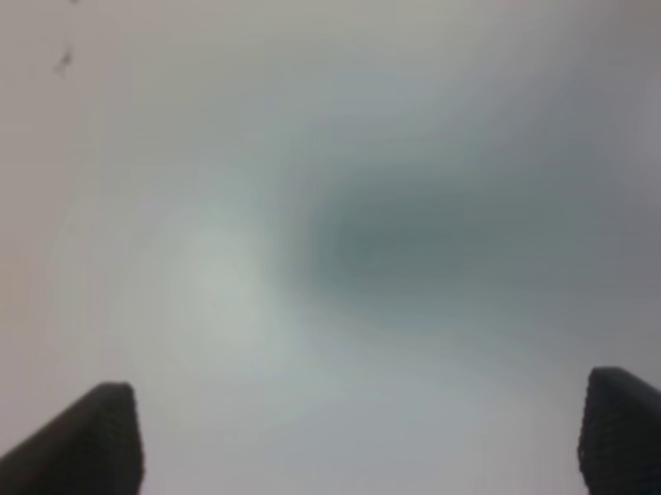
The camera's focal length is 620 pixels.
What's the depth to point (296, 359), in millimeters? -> approx. 222 millimeters
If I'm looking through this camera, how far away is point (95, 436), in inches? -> approx. 4.0 inches
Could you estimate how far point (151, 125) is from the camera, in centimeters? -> approx. 21.5 centimeters
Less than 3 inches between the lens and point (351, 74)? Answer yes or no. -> no
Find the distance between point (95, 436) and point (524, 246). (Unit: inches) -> approx. 6.1 inches
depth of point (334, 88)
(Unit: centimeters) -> approx. 20.8 centimeters
